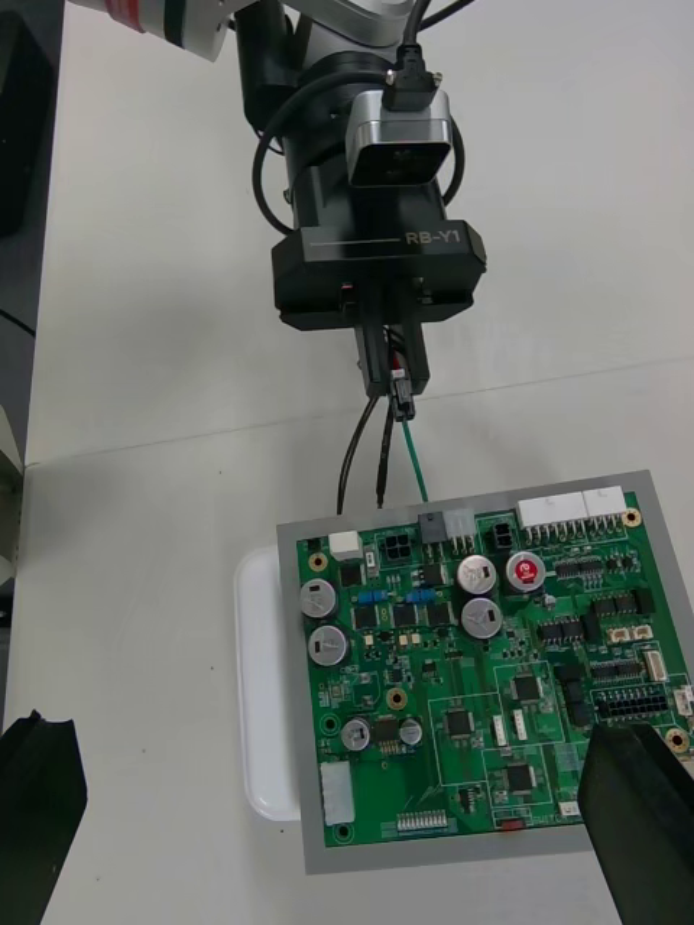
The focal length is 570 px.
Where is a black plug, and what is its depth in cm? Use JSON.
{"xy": [411, 84], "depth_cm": 22.2}
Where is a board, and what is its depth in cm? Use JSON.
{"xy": [412, 714], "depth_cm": 26.2}
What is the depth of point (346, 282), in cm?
30.6
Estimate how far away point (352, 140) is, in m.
0.25
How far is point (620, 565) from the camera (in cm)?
26.9
